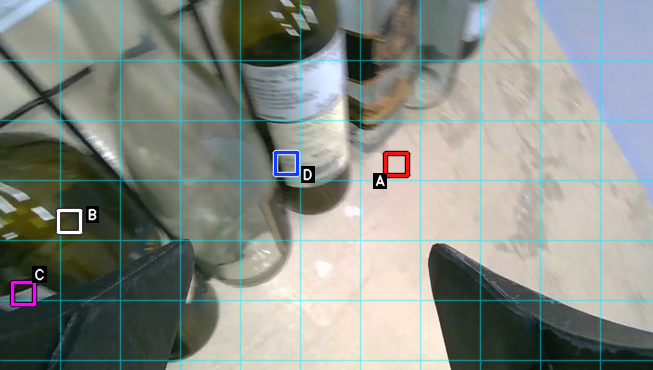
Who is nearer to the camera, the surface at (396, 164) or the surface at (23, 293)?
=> surface at (23, 293)
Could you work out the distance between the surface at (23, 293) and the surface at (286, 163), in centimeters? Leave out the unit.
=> 17.4
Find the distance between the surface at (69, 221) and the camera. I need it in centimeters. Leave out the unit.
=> 17.6
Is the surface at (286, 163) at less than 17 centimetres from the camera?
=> no
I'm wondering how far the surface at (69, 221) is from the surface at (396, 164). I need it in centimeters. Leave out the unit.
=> 35.3
